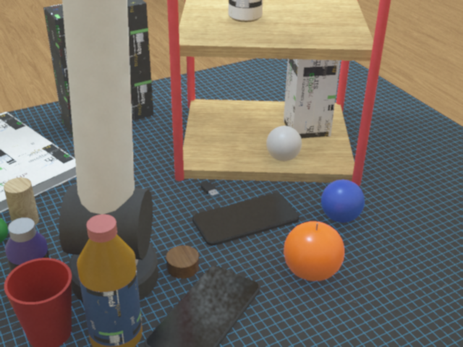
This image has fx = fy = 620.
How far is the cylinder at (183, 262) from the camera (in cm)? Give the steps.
Physical span ≈ 4.2 cm
Endpoints: (166, 262), (198, 262)
Span in pixels = 198 - 166 = 32 px
Distance = focal length * physical span / span in pixels = 620 * 4.2 / 32 = 81.4 cm
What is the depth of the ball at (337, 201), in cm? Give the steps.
Physical span ≈ 6.0 cm
Endpoints: (321, 201), (364, 201)
Span in pixels = 364 - 321 = 43 px
Distance = focal length * physical span / span in pixels = 620 * 6.0 / 43 = 86.5 cm
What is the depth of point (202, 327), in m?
0.739
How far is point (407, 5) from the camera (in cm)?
405.3
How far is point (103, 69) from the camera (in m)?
0.648
